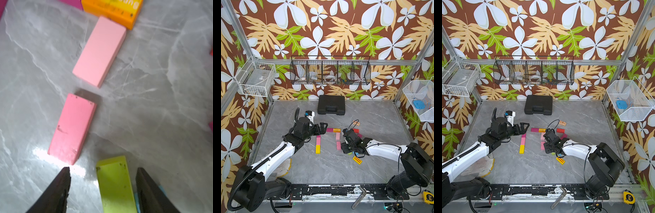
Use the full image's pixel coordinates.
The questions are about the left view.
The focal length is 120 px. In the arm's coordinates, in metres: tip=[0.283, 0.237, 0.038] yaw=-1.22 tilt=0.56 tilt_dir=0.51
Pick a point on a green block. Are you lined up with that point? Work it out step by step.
Green block: pixel (115, 184)
Spot straight below the gripper: (105, 166)
Error right in the picture ≈ 0.010 m
Error up in the picture ≈ -0.014 m
Picture right, in the arm's axes = (cos(yaw), sin(yaw)) = (cos(-1.22), sin(-1.22)) = (0.344, -0.939)
Picture up, in the arm's axes = (-sin(yaw), cos(yaw)) = (0.939, 0.344)
Move = error right × picture right + error up × picture up = 0.010 × (0.344, -0.939) + (-0.014) × (0.939, 0.344) = (-0.010, -0.014) m
New position = tip + move = (0.283, 0.237) + (-0.010, -0.014) = (0.273, 0.223) m
Length of the move = √((-0.010)² + (-0.014)²) = 0.017 m
Lined up (within 0.02 m)? 0.017 < 0.02, so yes
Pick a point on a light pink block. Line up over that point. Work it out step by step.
Light pink block: pixel (99, 50)
Spot straight below the gripper: (105, 166)
Error right in the picture ≈ -0.007 m
Error up in the picture ≈ 0.103 m
Picture right, in the arm's axes = (cos(yaw), sin(yaw)) = (cos(-1.22), sin(-1.22)) = (0.344, -0.939)
Picture up, in the arm's axes = (-sin(yaw), cos(yaw)) = (0.939, 0.344)
Move = error right × picture right + error up × picture up = -0.007 × (0.344, -0.939) + 0.103 × (0.939, 0.344) = (0.094, 0.042) m
New position = tip + move = (0.283, 0.237) + (0.094, 0.042) = (0.377, 0.279) m
Length of the move = √(0.094² + 0.042²) = 0.103 m
Lined up before the move (within 0.02 m)? 0.103 ≥ 0.02, so no
